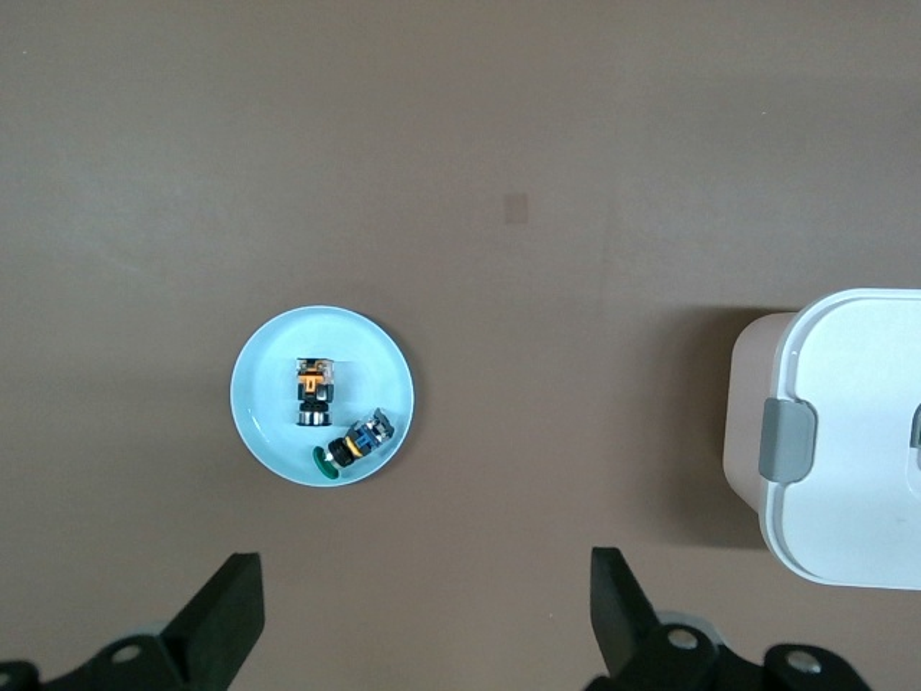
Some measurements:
Input: A vertical line starts at the photo's centre and slides sideways. To reach a side edge without ever crossing the orange switch at <312, 392>, which way should it slide, left or right?
Output: Right
Input: Sliding the camera sideways to centre the plate at <265, 389>, which way should it move, right or left?
Output: Left
